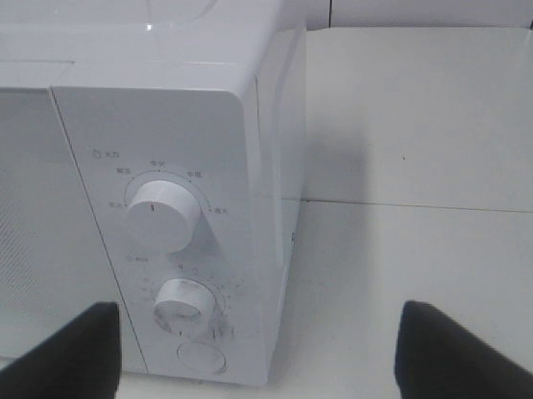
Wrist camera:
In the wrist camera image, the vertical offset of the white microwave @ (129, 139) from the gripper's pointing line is 0.020 metres up.
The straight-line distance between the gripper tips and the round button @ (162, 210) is 0.136 metres.
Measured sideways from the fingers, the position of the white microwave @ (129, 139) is 0.063 metres to the left.
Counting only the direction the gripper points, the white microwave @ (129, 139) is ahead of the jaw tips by 0.137 metres.
